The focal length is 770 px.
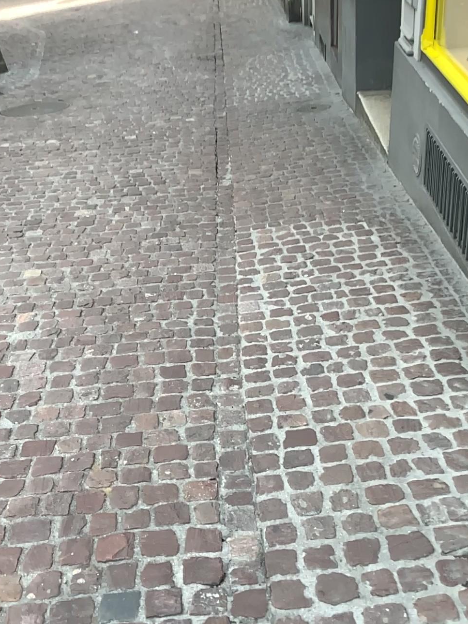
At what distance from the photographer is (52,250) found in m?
4.27

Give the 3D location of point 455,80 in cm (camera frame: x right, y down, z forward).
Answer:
(104, -109, 364)

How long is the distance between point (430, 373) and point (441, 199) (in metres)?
1.32

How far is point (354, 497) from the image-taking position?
2.24 meters

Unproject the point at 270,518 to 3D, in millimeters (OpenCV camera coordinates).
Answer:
(104, 591, 2203)

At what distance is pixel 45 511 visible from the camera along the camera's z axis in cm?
228

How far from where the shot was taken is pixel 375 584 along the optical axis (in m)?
1.93

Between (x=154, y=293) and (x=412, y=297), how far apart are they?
1.19 meters

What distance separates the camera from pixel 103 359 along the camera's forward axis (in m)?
3.11

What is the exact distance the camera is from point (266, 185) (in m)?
4.94

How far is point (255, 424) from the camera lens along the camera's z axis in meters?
2.62

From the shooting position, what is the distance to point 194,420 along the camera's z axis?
105 inches

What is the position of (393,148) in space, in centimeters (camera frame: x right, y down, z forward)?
(97, -100, 471)

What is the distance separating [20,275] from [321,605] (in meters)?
2.62

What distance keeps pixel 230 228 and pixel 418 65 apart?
1.33 meters

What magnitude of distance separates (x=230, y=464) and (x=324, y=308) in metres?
1.11

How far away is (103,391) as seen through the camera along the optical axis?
2.88 metres
